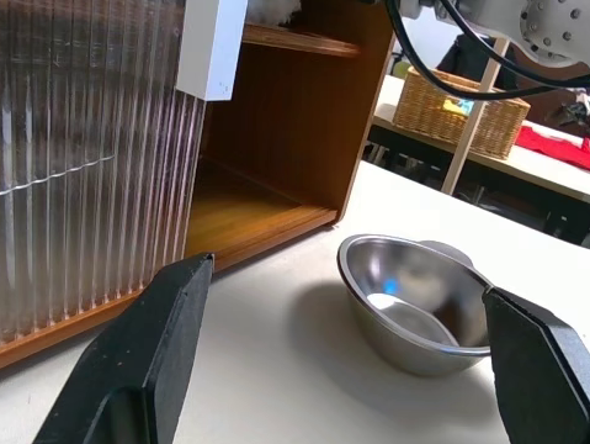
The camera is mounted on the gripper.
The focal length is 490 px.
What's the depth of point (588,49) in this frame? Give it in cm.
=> Estimated at 27.9 cm.
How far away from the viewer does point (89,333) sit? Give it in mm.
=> Estimated at 276 mm.
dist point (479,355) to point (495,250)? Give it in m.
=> roughly 0.311 m
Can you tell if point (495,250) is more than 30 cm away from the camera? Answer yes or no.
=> Yes.
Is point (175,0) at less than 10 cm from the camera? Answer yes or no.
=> No.
